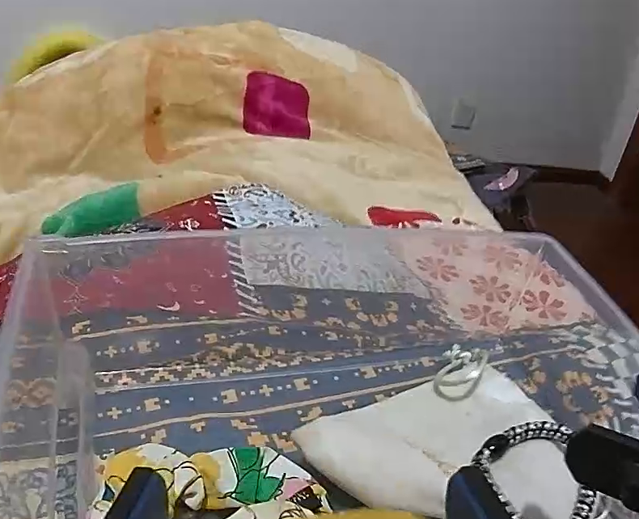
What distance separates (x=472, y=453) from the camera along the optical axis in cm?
17.3

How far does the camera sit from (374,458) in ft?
0.56

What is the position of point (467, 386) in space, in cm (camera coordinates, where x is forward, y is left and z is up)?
(20.9, -6.7, -5.5)

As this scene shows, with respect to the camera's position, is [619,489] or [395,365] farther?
[395,365]

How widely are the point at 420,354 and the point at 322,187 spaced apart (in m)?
0.27

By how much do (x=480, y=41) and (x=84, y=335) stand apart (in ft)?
5.51

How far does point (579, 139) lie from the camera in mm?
1940

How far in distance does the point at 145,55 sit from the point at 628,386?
0.59 meters

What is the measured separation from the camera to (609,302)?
21.2cm

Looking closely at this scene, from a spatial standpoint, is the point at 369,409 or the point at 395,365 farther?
the point at 395,365

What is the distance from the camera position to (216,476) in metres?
0.16

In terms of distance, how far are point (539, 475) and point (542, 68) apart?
1.88 metres

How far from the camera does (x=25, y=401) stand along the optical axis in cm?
13.3

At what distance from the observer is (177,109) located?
1.786ft

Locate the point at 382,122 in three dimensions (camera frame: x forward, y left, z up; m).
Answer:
(0.658, -0.084, 0.189)

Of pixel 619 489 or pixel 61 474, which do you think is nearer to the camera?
pixel 619 489

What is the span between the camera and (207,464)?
0.548 feet

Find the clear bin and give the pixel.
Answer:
(40, 393)
